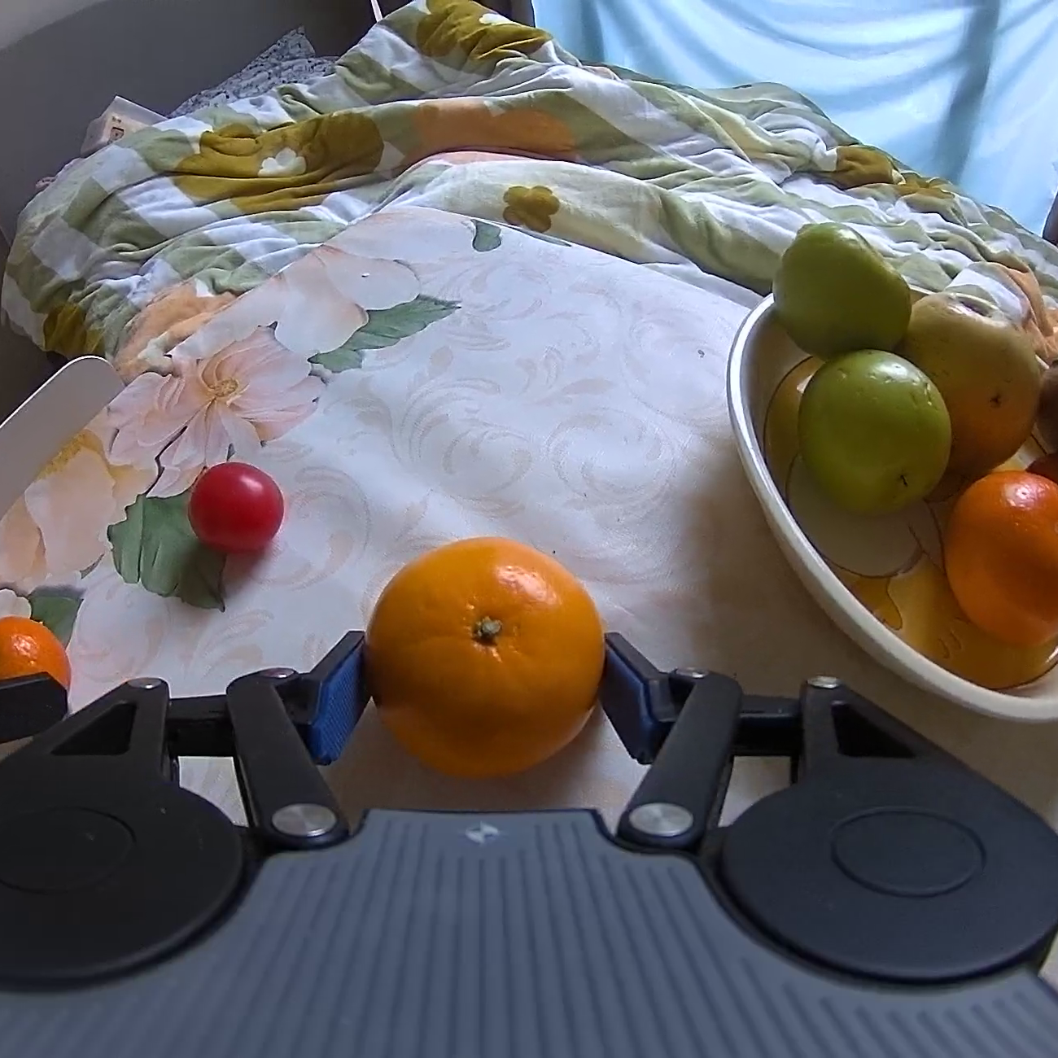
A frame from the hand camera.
The larger round orange at x=484, y=656, when compared with the oval cream ceramic bowl at x=871, y=644 in the photo, sits on the left.
the location of the yellowish apple at x=985, y=383 relative to the larger round orange at x=484, y=656, in camera left/right, up/down, forward/back: 0.164 m to the right, 0.067 m up and 0.035 m forward
The answer for where the yellowish apple at x=985, y=383 is vertically in the image relative to the oval cream ceramic bowl at x=871, y=644 is up.
